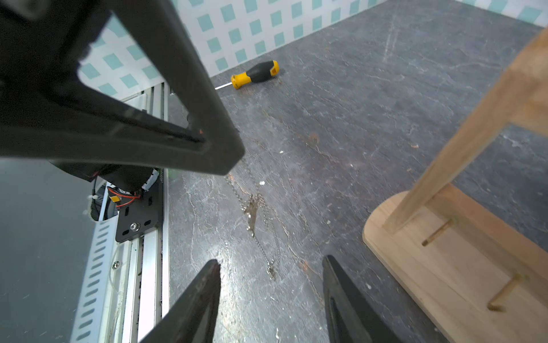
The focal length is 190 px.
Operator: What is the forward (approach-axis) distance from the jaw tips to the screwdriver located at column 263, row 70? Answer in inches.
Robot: About 15.7 in.
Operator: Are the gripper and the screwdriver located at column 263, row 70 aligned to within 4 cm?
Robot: No.
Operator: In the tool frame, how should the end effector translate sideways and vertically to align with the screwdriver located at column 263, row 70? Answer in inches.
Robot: Left: 0.7 in, then up: 2.9 in.
